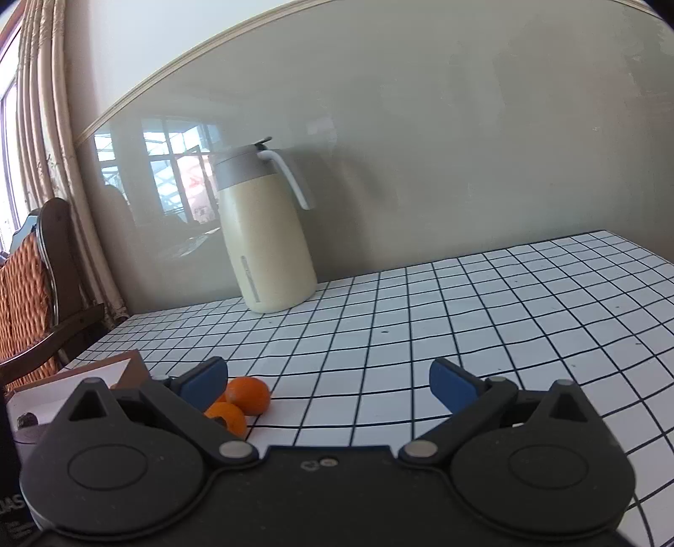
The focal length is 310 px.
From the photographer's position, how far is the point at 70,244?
0.646 metres

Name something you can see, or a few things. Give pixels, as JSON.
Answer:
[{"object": "wooden chair", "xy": [30, 294]}]

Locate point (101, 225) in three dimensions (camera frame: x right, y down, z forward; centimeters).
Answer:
(-64.9, -17.3, 70.1)

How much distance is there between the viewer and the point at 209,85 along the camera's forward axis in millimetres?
519

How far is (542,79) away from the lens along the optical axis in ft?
1.277

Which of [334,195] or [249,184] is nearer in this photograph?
[249,184]

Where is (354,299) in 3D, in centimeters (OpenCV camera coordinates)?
(3.4, 1.9, 47.5)

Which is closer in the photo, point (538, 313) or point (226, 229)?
point (538, 313)

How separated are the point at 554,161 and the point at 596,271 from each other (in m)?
0.250

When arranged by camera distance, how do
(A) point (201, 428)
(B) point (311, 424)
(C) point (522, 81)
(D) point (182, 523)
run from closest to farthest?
(D) point (182, 523) < (A) point (201, 428) < (B) point (311, 424) < (C) point (522, 81)

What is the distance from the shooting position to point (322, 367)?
329mm

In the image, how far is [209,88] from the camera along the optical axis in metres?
0.521

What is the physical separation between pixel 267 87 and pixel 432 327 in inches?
20.20

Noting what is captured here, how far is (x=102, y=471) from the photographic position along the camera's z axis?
40 mm

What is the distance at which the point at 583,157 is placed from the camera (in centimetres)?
42.1

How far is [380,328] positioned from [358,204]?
10.56 inches

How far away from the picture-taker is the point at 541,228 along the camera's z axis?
49.2cm

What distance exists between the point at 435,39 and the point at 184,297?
783 mm
